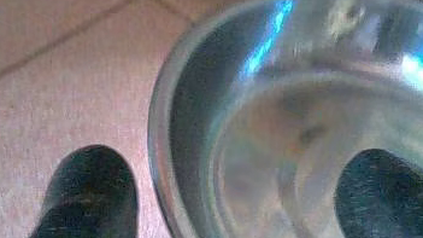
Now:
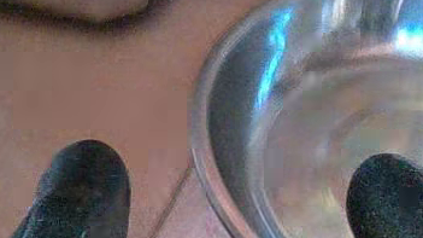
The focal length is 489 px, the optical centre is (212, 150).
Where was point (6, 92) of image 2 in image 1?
out of view
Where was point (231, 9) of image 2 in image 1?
out of view
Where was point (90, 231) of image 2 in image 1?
on the gripper
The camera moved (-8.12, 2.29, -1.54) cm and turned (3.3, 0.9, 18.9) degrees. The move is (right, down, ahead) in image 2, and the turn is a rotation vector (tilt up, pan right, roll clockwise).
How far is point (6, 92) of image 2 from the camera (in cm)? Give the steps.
In image 1: out of view, so can't triangulate
Depth by eye ≈ 20.3 cm
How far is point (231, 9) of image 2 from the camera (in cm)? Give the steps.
In image 1: out of view, so can't triangulate
Depth by eye ≈ 23.8 cm
